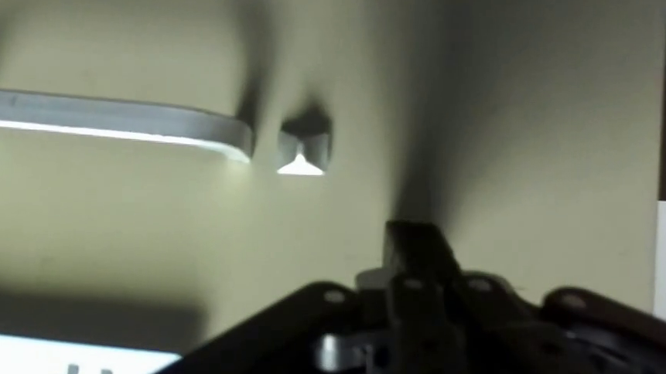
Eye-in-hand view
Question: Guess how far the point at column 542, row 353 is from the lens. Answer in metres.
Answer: 0.097 m

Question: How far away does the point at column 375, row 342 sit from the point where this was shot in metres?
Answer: 0.121 m

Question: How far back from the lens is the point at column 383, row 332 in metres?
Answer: 0.120 m

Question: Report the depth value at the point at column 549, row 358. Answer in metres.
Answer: 0.096 m

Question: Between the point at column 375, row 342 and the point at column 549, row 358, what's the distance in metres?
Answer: 0.037 m

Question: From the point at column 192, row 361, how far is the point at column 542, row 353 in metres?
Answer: 0.060 m

